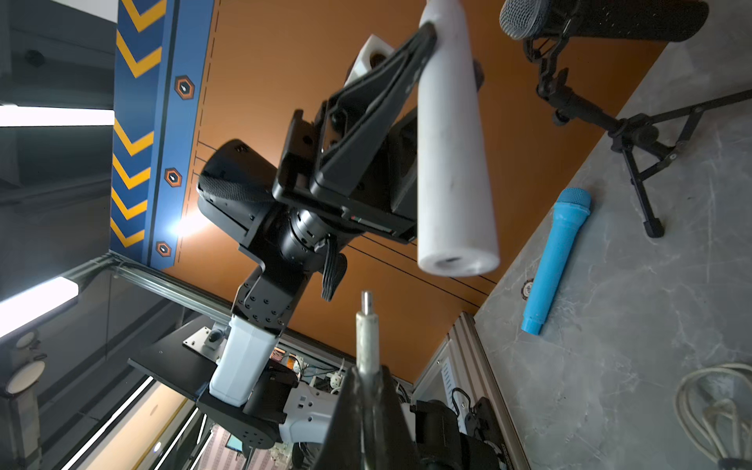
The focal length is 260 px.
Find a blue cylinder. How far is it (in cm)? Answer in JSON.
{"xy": [573, 203], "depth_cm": 42.1}
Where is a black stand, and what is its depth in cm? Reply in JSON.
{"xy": [633, 132], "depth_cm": 31.1}
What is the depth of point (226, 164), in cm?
20.7
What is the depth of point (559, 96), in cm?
31.1
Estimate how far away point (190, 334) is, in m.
0.73
